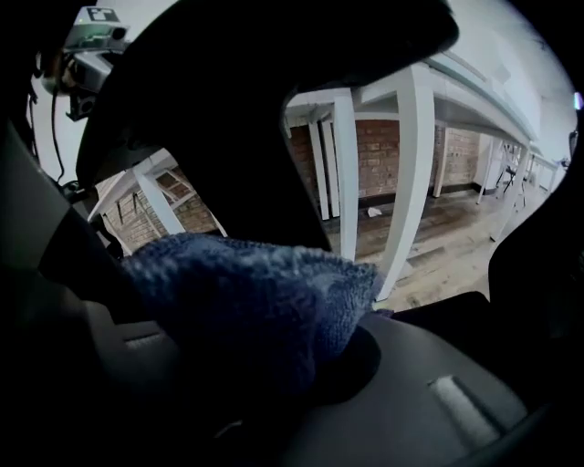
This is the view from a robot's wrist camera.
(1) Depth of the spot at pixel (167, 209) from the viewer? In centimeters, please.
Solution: roughly 48.0 cm
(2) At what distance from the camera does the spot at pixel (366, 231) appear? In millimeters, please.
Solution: roughly 885 mm
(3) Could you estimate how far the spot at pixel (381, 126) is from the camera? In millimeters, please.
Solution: roughly 751 mm
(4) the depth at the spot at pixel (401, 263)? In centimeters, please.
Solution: roughly 36.3 cm
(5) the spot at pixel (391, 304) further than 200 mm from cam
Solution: yep
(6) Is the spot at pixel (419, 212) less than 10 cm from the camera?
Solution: nope
